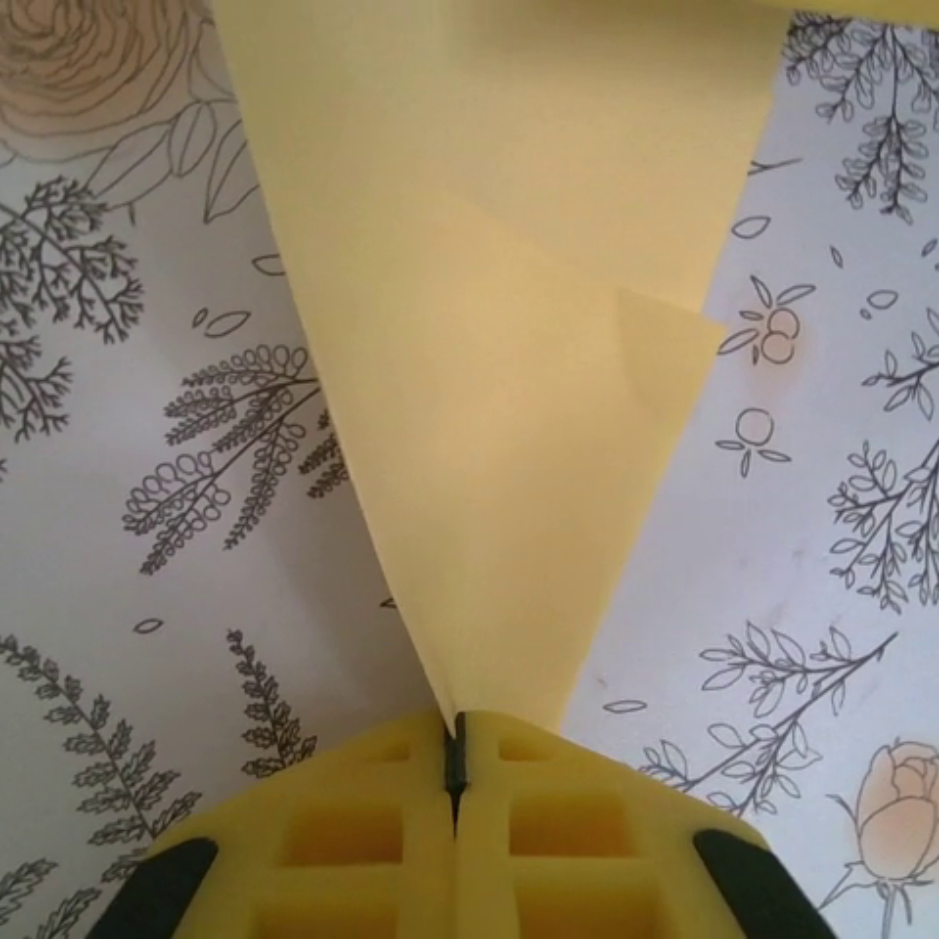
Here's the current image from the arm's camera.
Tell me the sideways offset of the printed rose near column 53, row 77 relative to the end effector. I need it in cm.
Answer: Left by 5.4 cm.
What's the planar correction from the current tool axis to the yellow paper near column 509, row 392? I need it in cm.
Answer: Right by 0.7 cm; up by 3.7 cm.
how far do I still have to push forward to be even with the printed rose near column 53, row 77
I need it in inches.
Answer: ~1.7 in.
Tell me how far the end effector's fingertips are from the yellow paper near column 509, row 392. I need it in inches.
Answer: ~1.8 in.
